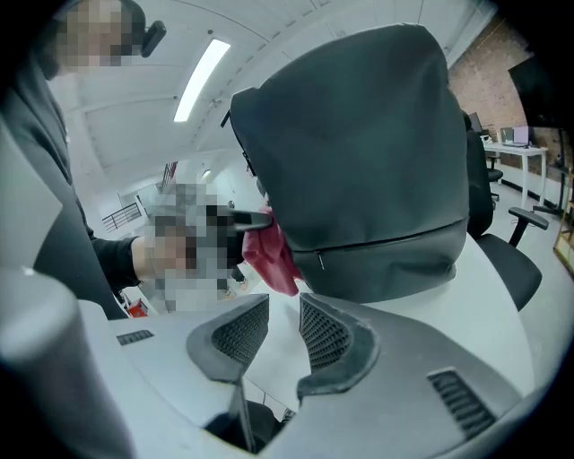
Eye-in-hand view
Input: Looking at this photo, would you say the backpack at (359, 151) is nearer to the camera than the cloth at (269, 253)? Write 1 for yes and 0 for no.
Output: 1
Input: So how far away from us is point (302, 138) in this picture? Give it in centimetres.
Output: About 12.7 centimetres
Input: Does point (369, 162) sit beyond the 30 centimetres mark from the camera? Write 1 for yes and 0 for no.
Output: 0
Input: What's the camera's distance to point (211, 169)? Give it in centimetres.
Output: About 421.3 centimetres
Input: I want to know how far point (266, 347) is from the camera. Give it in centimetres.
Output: About 21.5 centimetres
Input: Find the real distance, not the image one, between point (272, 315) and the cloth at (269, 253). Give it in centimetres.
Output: About 17.2 centimetres
